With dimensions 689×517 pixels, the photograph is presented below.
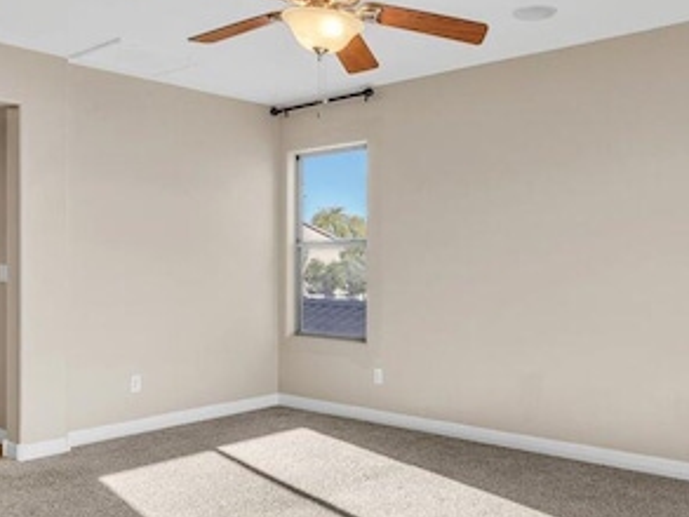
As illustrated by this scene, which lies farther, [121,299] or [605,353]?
[121,299]

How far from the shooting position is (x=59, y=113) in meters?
5.15

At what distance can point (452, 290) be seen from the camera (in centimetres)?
526

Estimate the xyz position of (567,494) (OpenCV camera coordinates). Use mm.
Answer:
(1197, 1259, 3836)

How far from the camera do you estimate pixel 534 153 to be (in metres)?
4.77

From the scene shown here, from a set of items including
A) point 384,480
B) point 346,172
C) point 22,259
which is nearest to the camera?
point 384,480

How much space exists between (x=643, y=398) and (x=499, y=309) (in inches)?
45.1

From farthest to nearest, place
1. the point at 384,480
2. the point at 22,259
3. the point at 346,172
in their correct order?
1. the point at 346,172
2. the point at 22,259
3. the point at 384,480

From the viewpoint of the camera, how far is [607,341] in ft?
14.4

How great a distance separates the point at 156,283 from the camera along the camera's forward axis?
18.9 ft

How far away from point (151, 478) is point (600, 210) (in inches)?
122

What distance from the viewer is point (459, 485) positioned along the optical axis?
406 cm

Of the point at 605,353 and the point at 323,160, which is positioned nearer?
the point at 605,353

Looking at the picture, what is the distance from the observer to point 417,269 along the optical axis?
18.0 ft

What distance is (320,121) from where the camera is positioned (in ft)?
20.3

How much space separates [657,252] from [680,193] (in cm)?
37

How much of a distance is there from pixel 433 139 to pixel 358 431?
220 centimetres

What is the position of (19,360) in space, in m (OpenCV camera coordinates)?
(-2.04, 0.65, 4.96)

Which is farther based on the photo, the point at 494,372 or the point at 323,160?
the point at 323,160

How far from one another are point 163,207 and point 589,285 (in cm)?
321

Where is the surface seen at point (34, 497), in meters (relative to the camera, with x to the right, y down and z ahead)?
(-1.62, 1.26, 4.14)

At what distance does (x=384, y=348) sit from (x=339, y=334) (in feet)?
1.94

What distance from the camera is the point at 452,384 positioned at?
207 inches
